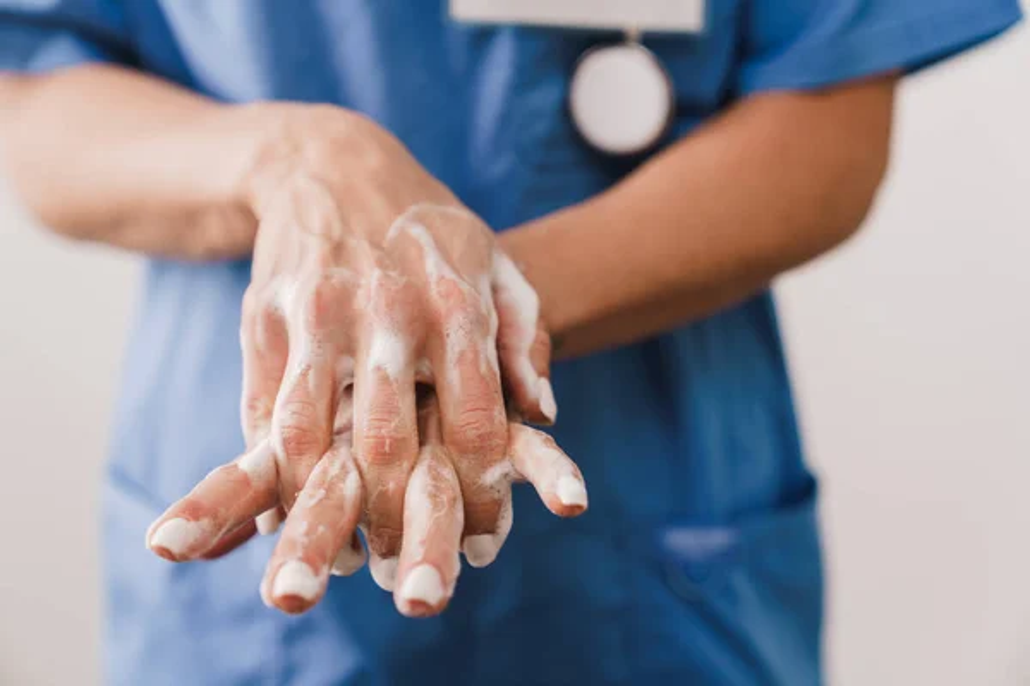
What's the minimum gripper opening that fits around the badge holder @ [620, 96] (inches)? roughly 1.3 in
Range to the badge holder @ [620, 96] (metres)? roughly 0.435 m
